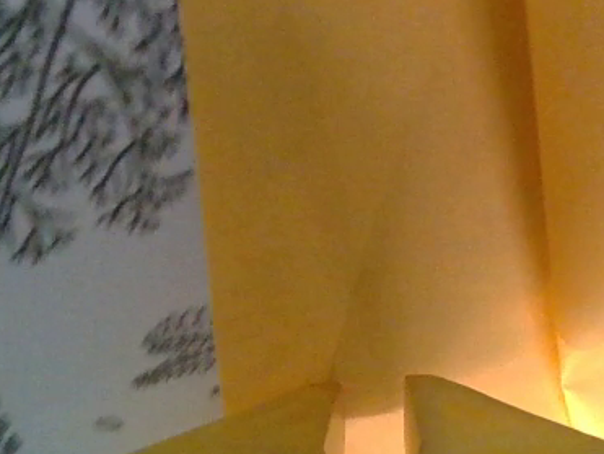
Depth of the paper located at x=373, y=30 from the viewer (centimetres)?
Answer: 7.3 cm or so.
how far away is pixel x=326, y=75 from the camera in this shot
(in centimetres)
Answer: Approximately 7.4 cm.
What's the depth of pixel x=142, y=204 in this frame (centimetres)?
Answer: I'd estimate 7.5 cm.
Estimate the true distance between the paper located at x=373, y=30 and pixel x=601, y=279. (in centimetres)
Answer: Close to 5.4 cm.
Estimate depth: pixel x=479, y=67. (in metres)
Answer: 0.078 m from the camera.
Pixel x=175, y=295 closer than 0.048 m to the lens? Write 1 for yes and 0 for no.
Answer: 0
